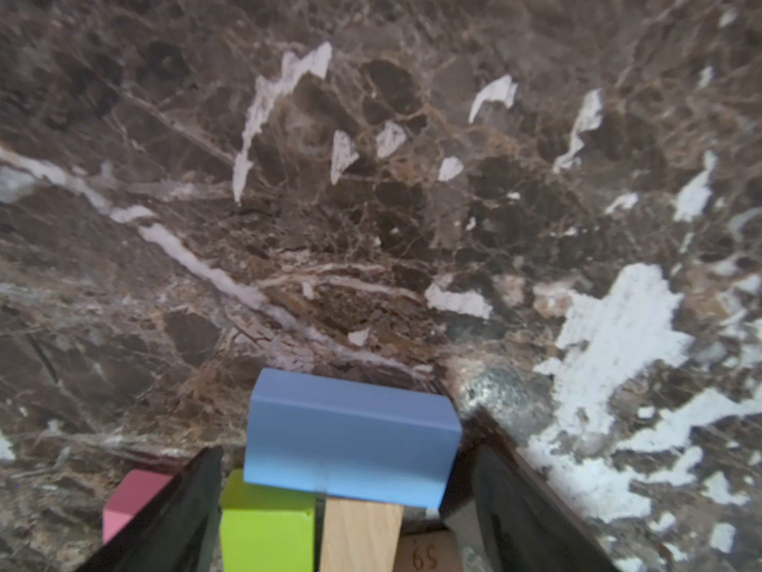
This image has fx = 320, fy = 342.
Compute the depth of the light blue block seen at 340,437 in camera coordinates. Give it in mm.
Around 91 mm.
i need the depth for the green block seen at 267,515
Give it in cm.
9.9 cm or so.
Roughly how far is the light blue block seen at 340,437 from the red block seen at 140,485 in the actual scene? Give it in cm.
Just about 7.3 cm.
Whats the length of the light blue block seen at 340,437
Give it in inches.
Around 2.3 in, longest side.
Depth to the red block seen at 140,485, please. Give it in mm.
Close to 108 mm.
